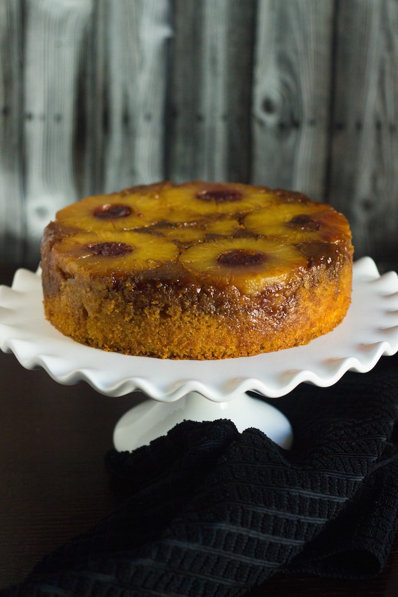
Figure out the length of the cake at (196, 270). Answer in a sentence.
In the real world, the longest dimension of the cake at (196, 270) is about 8.1 inches.
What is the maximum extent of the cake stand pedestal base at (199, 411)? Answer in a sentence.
A ruler laid along the cake stand pedestal base at (199, 411) would read about 4.7 inches.
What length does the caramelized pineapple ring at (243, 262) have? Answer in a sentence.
In real life, the caramelized pineapple ring at (243, 262) is about 3.3 inches long.
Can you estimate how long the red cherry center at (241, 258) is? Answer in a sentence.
The overall length of the red cherry center at (241, 258) works out to 1.3 inches.
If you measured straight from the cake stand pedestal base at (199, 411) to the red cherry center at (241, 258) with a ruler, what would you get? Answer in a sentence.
The segment joining the cake stand pedestal base at (199, 411) and the red cherry center at (241, 258) has a length of 4.9 inches.
